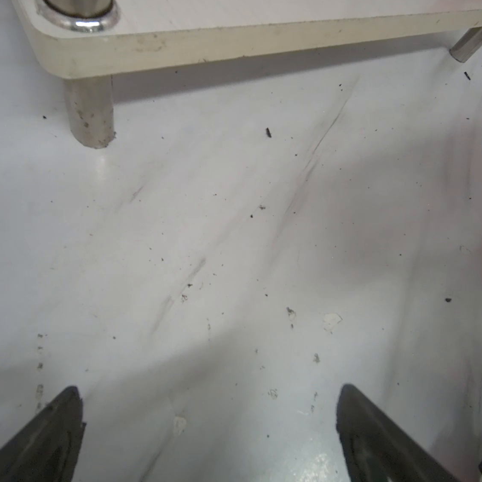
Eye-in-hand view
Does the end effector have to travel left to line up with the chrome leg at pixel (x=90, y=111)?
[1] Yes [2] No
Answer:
1
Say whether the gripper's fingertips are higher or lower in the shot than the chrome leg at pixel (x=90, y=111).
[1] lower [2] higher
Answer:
1
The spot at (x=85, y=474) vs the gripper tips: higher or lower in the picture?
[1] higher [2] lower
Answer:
2
